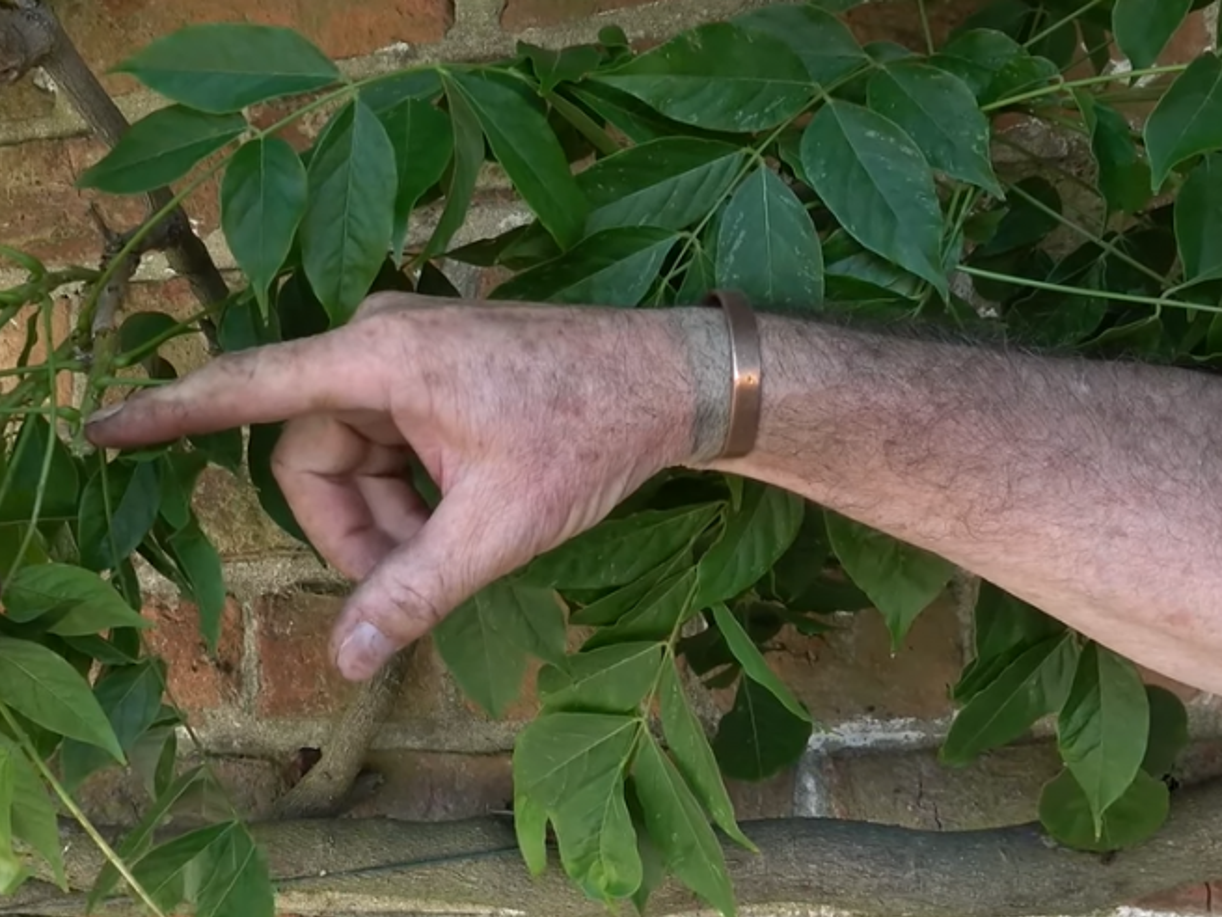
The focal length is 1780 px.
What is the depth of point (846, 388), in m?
0.650
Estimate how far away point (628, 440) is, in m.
0.638
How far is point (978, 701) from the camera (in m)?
0.755
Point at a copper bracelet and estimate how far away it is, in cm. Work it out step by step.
Position in the image: (740, 373)
Edge pixels: (734, 291), (742, 455)
Size in the image = sqrt((742 - 734)^2 + (455 - 291)^2) = 164 px
Real size: about 5.8 cm
Distance from the camera = focal length * real size / size in the image = 1780 * 5.8 / 164 = 63.0 cm
